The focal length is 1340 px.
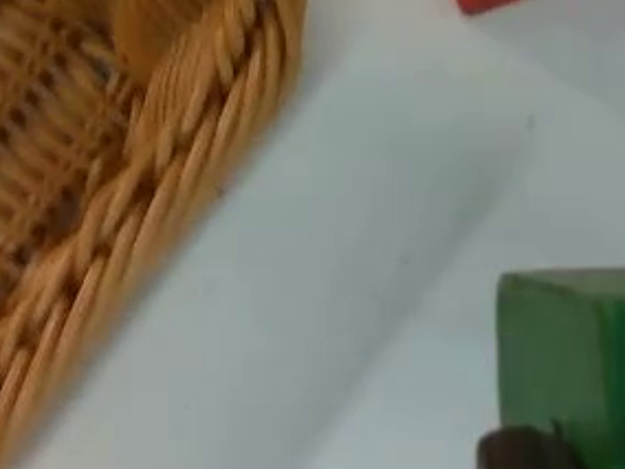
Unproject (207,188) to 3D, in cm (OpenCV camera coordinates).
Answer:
(-2.0, -0.9, 25.4)

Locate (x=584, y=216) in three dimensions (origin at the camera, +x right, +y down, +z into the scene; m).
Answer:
(0.064, -0.004, 0.315)

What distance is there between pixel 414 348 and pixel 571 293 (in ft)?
0.644

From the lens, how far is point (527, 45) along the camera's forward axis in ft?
1.068

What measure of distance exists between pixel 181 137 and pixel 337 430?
0.086 m

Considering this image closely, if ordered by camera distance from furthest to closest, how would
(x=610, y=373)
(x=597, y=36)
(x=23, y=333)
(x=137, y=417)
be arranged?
(x=597, y=36)
(x=137, y=417)
(x=23, y=333)
(x=610, y=373)

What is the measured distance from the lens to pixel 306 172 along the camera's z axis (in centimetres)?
31.8

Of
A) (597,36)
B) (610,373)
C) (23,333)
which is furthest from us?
(597,36)

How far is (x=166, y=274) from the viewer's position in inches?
12.27

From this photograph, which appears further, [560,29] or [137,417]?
[560,29]

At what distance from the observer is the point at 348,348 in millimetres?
307

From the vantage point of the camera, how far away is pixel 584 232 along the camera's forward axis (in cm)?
31.4

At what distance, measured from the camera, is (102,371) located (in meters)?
0.306

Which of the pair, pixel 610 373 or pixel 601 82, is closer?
pixel 610 373

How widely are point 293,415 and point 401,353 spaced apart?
28 millimetres

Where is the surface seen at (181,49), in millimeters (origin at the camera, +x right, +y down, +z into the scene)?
(-28, -39, 283)

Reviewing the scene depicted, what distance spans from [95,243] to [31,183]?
66 millimetres

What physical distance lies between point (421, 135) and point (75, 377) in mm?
98

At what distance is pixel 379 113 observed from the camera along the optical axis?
1.055 ft

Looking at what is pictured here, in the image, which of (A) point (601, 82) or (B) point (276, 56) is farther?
(A) point (601, 82)

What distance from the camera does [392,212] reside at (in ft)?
1.034

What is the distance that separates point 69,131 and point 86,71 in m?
0.015

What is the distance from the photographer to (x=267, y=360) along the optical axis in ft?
1.006
